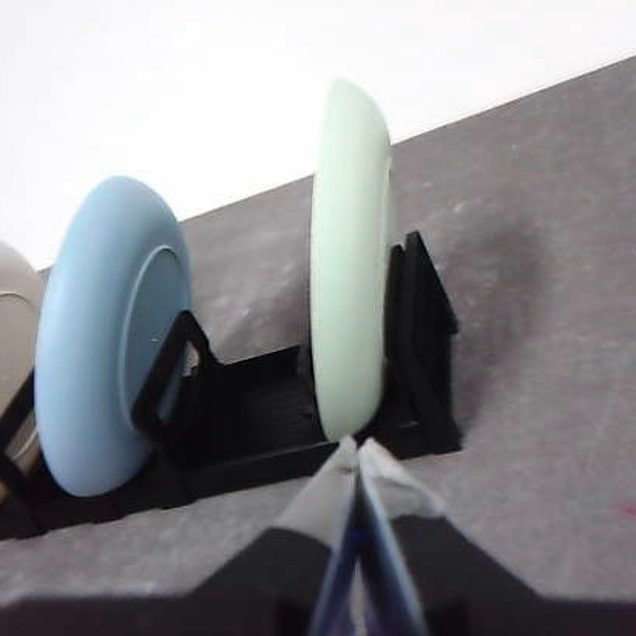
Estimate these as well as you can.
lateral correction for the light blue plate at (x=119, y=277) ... left
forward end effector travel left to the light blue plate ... 9.5in
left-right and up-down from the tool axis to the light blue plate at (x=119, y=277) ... 5.0in left / 1.4in down
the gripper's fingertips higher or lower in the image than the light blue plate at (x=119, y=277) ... lower
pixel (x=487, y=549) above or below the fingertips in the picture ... below
